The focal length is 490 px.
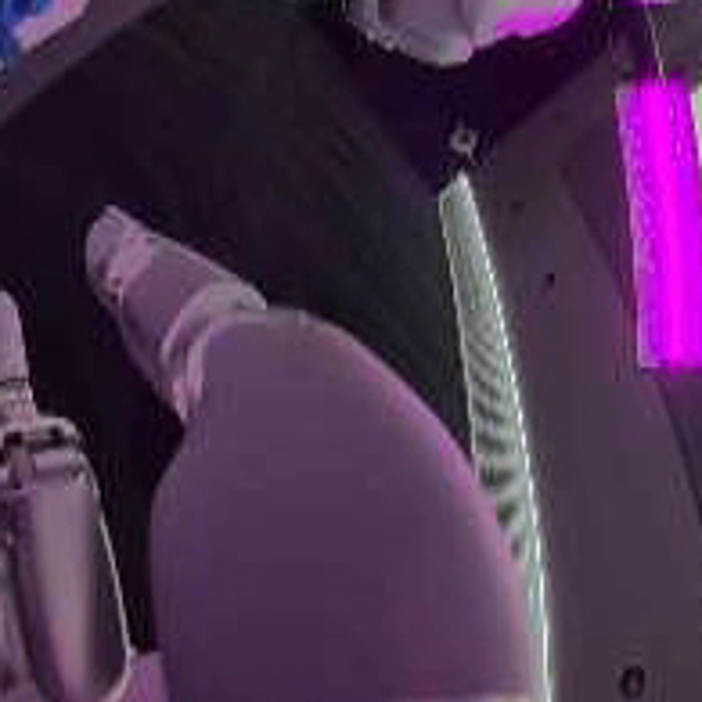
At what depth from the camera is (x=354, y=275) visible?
5.686 ft

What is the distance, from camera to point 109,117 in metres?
1.03

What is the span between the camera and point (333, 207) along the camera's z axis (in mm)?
1774

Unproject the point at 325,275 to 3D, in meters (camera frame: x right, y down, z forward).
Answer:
(-0.077, -0.193, 1.579)

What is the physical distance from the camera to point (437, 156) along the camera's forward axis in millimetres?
2704

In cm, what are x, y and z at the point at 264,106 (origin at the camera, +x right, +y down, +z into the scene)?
(-26.4, -68.9, 162.3)

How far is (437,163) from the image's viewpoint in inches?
106.89

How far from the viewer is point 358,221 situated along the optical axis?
6.238ft

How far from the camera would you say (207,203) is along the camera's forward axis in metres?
1.22

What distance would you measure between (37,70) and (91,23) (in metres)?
0.10

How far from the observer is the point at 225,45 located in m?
1.56

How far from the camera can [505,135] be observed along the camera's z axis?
2.75m

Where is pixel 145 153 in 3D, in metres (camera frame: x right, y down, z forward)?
(-0.482, -0.406, 1.088)
